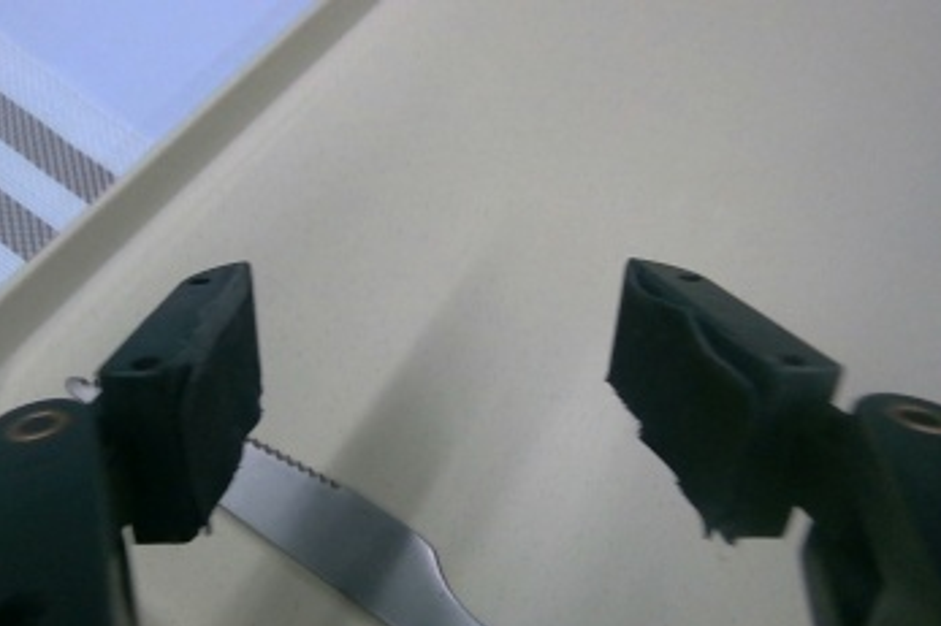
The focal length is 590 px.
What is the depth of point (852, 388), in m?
0.174
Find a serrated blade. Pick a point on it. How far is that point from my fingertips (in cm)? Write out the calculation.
Where the fingertips would meet: at (448, 335), depth ≈ 11.2 cm
Serrated blade: at (294, 481), depth ≈ 14.5 cm
Ahead = object depth − fingertip depth = 14.5 − 11.2 = 3.3 cm
Right of the fingertips ≈ -3.5 cm
Down from the fingertips ≈ 3.6 cm
Total distance = √(ahead² + right² + down²) = √(3.3² + (-3.5)² + 3.6²) = 6.0 cm
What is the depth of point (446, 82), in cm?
19.3
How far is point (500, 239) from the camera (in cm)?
17.6
